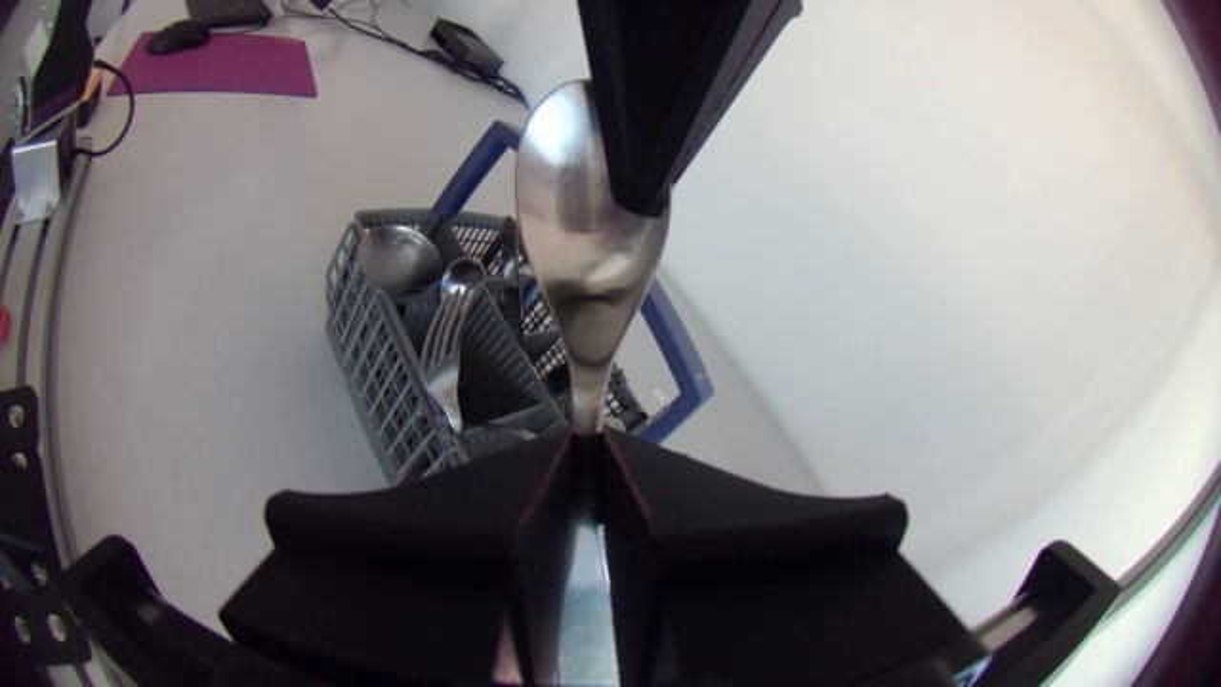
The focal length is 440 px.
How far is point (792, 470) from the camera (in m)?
0.66
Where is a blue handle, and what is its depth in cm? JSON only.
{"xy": [502, 136], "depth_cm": 25.2}
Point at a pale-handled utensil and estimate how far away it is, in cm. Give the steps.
Position in the image: (592, 241)
Edge pixels: (534, 271), (664, 237)
Size in the image = √((664 - 534)² + (271 - 237)²) = 134 px
Actual size ≈ 3.0 cm
Distance from the camera = focal length · actual size / size in the image = 440 · 3.0 / 134 = 9.9 cm
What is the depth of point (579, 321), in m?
0.10
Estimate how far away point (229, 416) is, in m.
0.21
